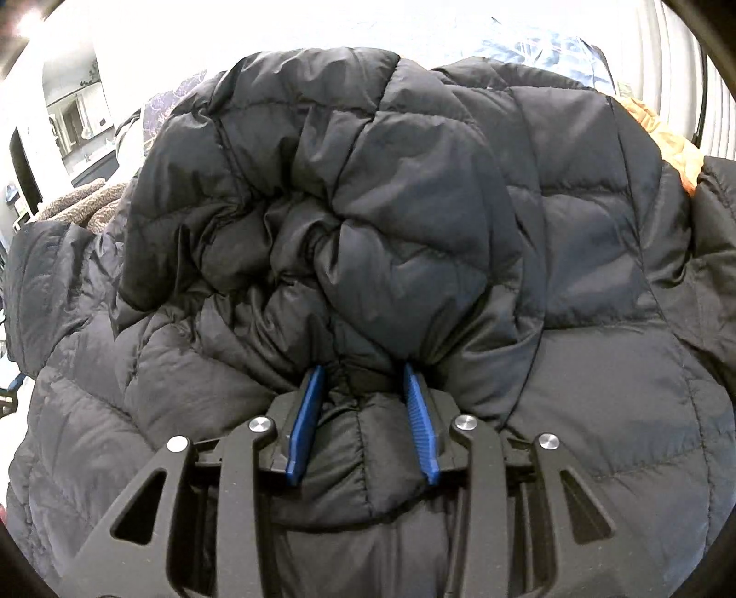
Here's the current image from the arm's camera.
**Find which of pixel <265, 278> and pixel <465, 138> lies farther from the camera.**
pixel <265, 278>

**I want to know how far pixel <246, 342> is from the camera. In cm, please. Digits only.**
10.7

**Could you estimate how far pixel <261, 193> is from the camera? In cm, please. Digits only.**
11.0

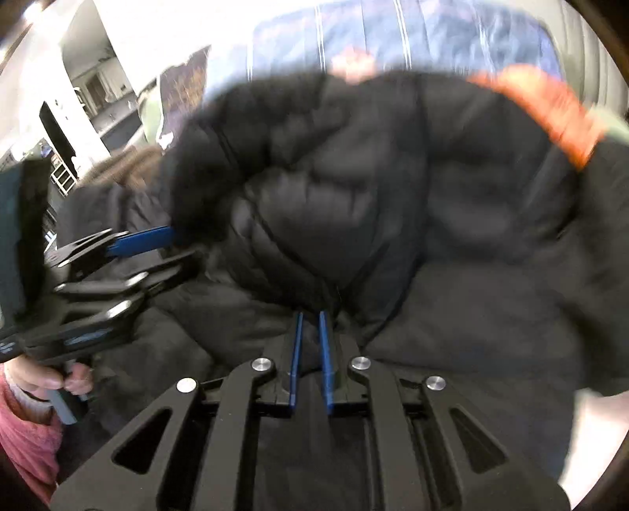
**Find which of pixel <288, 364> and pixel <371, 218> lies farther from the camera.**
pixel <371, 218>

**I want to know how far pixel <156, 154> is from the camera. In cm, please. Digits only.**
42.0

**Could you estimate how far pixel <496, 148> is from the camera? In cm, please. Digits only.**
12.2

